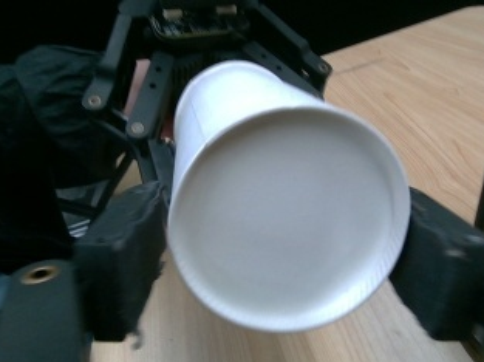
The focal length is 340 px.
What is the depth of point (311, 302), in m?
0.083
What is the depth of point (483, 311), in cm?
6.9
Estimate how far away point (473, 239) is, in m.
0.067
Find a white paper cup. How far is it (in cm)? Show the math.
Location: (289, 212)
Opposite edges: (219, 312), (327, 103)
Span in pixels = √((327 − 219)² + (312 − 103)²) = 235 px
True span ≈ 5.3 cm
Distance = focal length × true span ÷ span in pixels = 340 × 5.3 ÷ 235 = 7.7 cm
